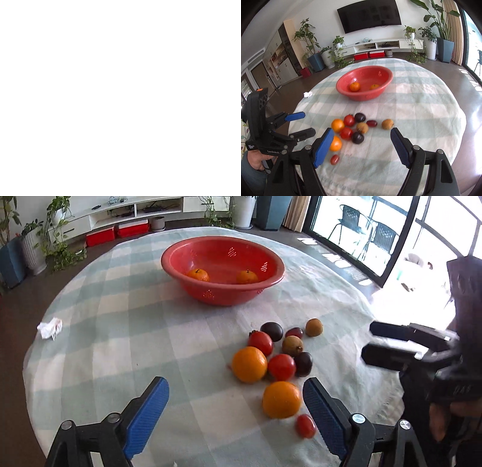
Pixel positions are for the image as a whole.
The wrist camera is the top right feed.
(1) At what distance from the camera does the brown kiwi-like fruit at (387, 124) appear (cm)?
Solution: 19.6 centimetres
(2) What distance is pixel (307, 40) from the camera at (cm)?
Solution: 184.4 centimetres
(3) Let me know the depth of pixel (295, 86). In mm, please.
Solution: 2245 millimetres
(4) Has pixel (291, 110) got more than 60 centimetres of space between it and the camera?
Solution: Yep
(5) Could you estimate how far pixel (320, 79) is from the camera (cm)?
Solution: 191.1 centimetres
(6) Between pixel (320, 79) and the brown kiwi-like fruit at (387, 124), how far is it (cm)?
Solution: 208.6 centimetres
